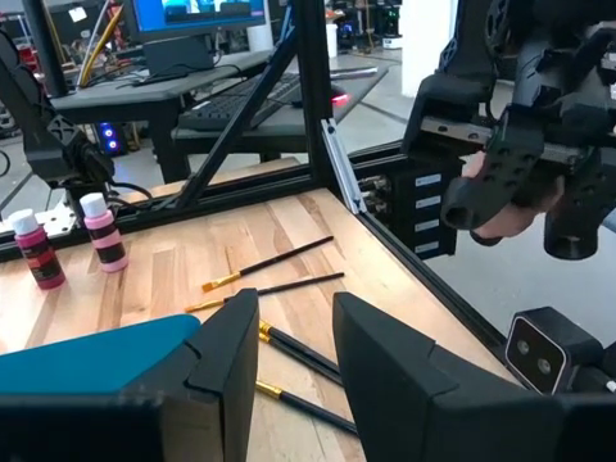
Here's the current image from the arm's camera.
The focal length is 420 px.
I need to move sideways to line up with the thin dark-handled brush at (226,280), and the move is 4.7 cm to the left.
Ignoring sideways offset, the thin dark-handled brush at (226,280) is ahead of the fingertips along the gripper's axis by 33.1 cm.
